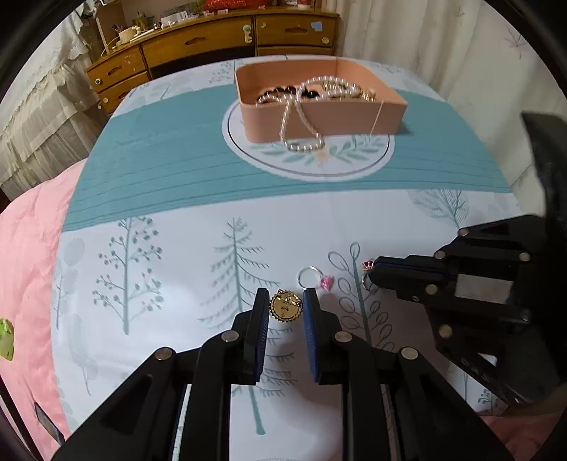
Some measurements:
[request] Checking: how far is the point at (134, 358) from my camera right now? Reply in plain English.
[reply] Somewhere near 0.122 meters.
[request] Please tell me the depth of the point at (183, 305) as seen from the camera. Reply in plain English.
[reply] Roughly 0.141 meters.
[request] How far does the camera sit from the point at (414, 357)? Reply in plain English.
[reply] Estimated at 0.062 meters.
[request] How far away from the viewer does the point at (306, 295) sit? Reply in plain English.
[reply] Looks like 0.116 meters.
[request] When you look at this picture and think about how far things are from the camera, which would you say is nearer, the point at (141, 234) or the point at (185, 128)? Reply in plain English.
[reply] The point at (141, 234).
